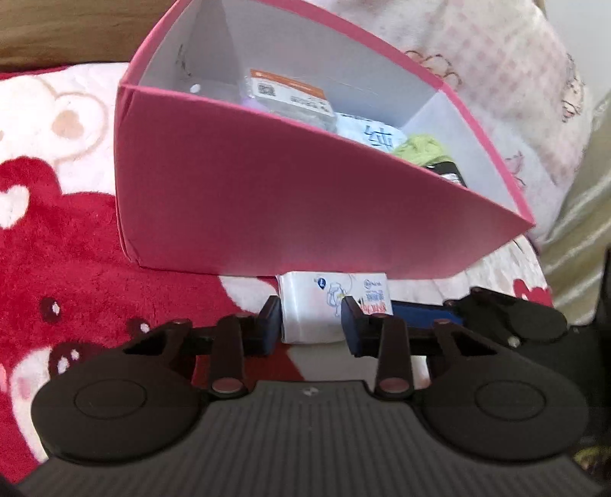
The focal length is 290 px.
<question>Tell me how far into the scene the pink patterned quilt at pixel (515, 87) sits, measured from the camera. Reply in plain English.</question>
<answer>Relative to the camera, the pink patterned quilt at pixel (515, 87) sits at a depth of 0.288 metres.</answer>
<question>Let me know the depth of the white tissue pack at pixel (328, 305). Reply in plain English.</question>
<answer>The z-distance from the camera to the white tissue pack at pixel (328, 305) is 0.158 metres.</answer>
<question>I'd like to know which is nearer the camera: the pink box at pixel (290, 202) or the spot at (283, 249). Reply in plain English.</question>
<answer>Between the pink box at pixel (290, 202) and the spot at (283, 249), the lens is nearest to the pink box at pixel (290, 202).</answer>
<question>How far is the spot at (230, 307) from me, looking through this camera? Reply in plain English.</question>
<answer>In camera coordinates, the spot at (230, 307) has a depth of 0.144 metres.</answer>
<question>Check which of the spot at (295, 359) and the spot at (443, 377) is farther from the camera. Reply in plain English.</question>
<answer>Between the spot at (443, 377) and the spot at (295, 359), the one that lies farther from the camera is the spot at (295, 359).</answer>
